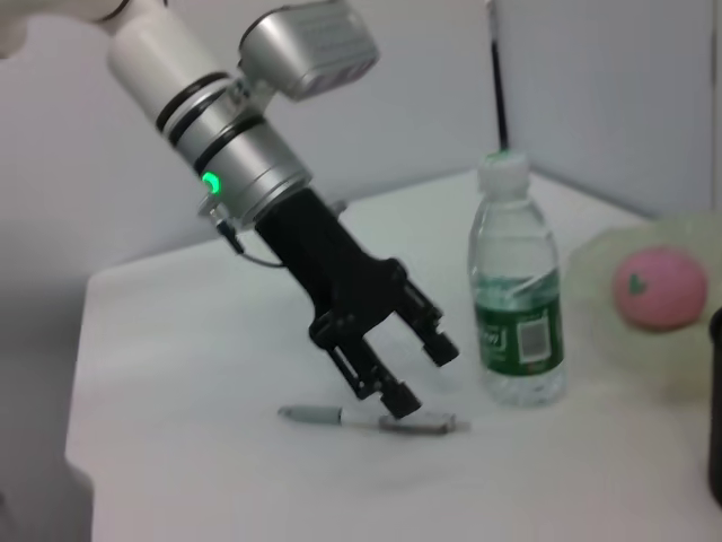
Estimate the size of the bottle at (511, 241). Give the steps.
True size: about 17.9 cm
Edges: (506, 151), (522, 406)
Size in the image = sqrt((522 - 506)^2 + (406 - 151)^2) = 256 px
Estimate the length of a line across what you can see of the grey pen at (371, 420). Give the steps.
True size: about 14.8 cm
Edges: (280, 415), (470, 427)
Size in the image = sqrt((470 - 280)^2 + (427 - 415)^2) = 190 px
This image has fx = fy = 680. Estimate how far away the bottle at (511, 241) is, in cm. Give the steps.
Depth = focal length * true size / size in the image = 680 * 17.9 / 256 = 47.5 cm
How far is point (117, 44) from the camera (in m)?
0.432
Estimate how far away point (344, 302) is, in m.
0.417
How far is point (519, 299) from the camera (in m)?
0.443
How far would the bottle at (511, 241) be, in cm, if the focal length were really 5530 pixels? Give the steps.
Depth = focal length * true size / size in the image = 5530 * 17.9 / 256 = 386.7 cm
